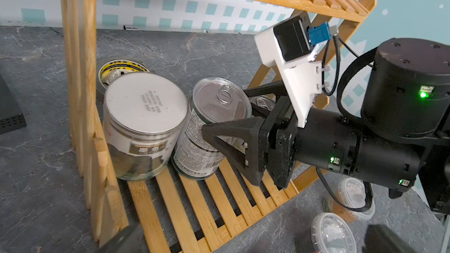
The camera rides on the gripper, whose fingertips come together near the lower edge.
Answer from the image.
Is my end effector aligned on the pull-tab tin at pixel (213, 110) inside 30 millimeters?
Nope.
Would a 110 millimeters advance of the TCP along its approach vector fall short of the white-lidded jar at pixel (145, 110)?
Yep.
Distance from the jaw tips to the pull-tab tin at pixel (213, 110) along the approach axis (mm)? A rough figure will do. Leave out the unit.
176
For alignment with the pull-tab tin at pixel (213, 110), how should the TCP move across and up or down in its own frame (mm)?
left: 43, then down: 33
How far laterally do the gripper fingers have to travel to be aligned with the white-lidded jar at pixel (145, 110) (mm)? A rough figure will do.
left: 110
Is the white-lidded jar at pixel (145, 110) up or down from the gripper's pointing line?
down
